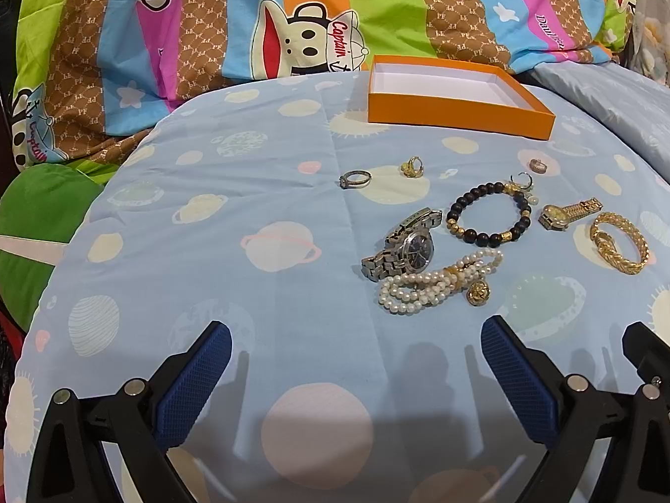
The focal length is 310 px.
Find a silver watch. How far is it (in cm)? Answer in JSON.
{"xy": [407, 252], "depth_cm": 15.9}
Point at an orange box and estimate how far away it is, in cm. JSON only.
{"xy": [437, 88], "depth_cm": 38.2}
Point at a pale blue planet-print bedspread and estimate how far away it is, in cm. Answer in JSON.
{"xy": [352, 427], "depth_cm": 10.8}
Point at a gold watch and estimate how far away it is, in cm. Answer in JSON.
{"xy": [556, 218], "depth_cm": 18.4}
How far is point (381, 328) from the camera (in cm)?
14.2
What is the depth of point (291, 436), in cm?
10.5
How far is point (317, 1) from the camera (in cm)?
45.0
